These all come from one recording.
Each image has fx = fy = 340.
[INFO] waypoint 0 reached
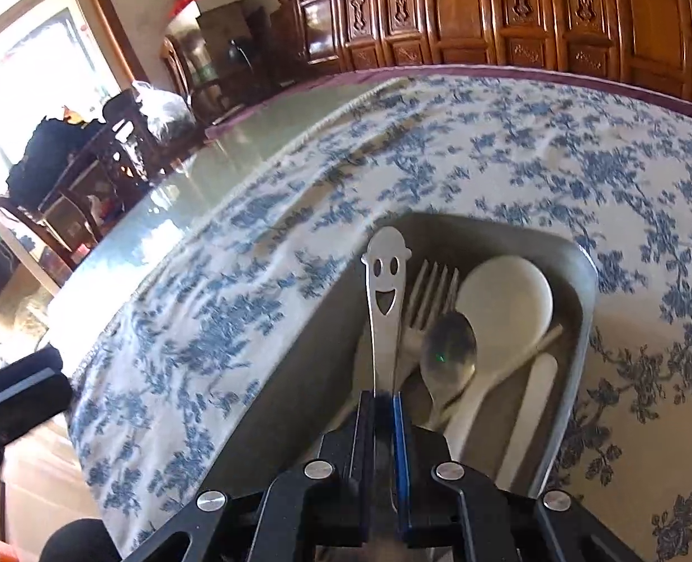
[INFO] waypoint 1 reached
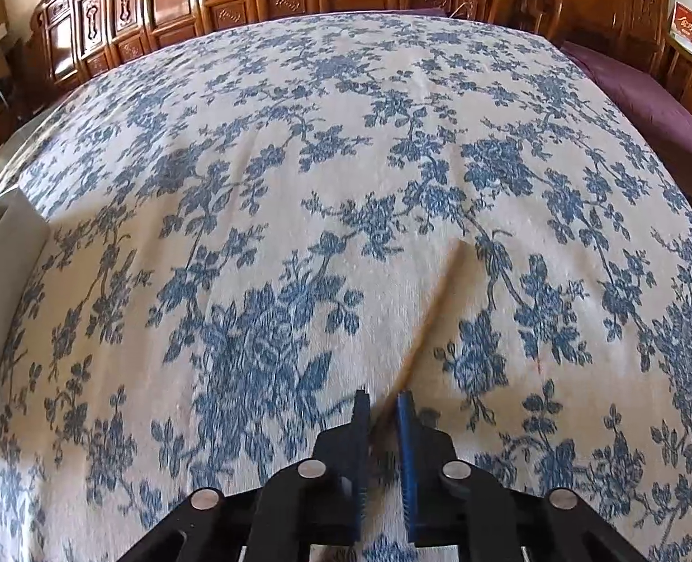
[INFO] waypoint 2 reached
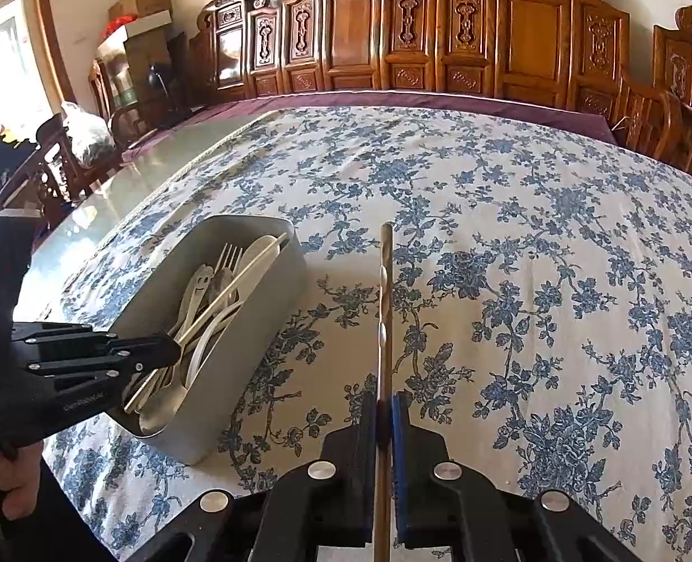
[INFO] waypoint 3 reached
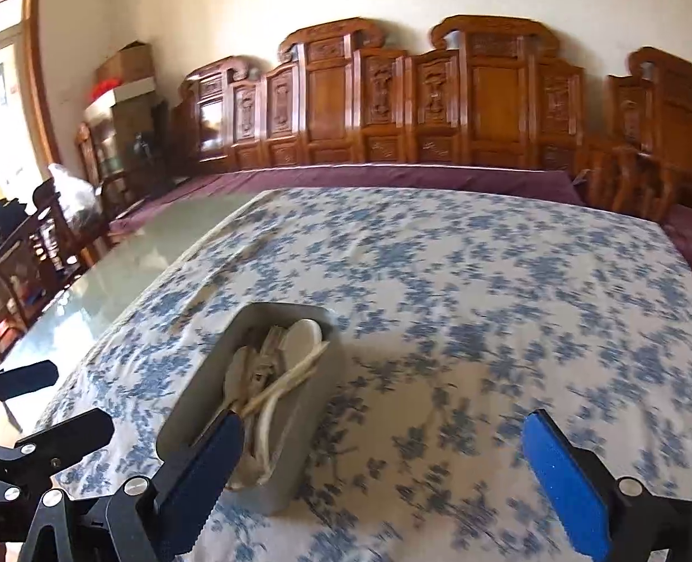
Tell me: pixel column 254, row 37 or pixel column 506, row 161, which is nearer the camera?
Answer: pixel column 506, row 161
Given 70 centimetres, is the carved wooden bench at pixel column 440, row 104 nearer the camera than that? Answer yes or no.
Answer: No.
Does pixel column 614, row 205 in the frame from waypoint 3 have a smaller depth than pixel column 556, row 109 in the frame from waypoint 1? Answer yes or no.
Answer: No.
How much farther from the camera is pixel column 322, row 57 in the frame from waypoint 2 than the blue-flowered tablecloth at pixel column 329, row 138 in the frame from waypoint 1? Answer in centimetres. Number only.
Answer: 104.5
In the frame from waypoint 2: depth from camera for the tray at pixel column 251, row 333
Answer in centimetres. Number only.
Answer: 23.9
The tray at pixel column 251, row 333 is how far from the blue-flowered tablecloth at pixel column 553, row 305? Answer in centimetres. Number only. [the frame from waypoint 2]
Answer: 23.9
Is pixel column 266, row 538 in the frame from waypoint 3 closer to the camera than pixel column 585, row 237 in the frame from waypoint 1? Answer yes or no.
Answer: No.
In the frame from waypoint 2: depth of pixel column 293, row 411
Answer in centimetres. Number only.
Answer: 22.4
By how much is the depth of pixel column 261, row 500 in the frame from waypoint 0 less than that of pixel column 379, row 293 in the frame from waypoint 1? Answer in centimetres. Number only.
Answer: 8.2
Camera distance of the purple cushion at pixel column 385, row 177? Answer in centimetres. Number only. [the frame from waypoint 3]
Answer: 119.6
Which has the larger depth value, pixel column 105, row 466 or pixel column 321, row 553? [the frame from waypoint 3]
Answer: pixel column 105, row 466
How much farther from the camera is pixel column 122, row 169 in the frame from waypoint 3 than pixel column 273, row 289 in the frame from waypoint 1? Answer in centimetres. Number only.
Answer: 144.2
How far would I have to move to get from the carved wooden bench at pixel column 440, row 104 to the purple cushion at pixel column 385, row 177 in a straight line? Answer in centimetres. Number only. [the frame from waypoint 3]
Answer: 39.9
